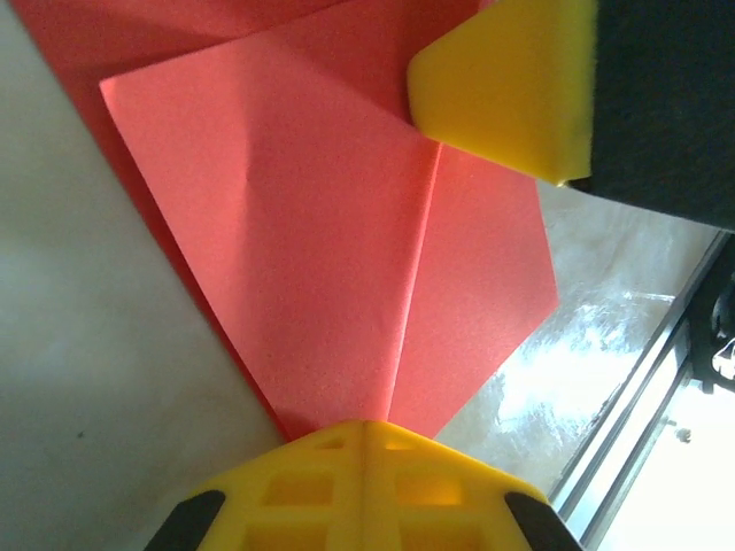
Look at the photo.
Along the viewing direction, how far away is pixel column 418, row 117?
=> 9.4 centimeters.
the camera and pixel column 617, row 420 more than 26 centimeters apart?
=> No.
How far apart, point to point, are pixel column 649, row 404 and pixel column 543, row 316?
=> 12.0 centimeters.
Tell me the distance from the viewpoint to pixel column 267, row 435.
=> 8.7 centimeters.
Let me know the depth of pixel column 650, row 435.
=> 22.4 centimeters.
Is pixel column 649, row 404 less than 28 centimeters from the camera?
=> Yes.
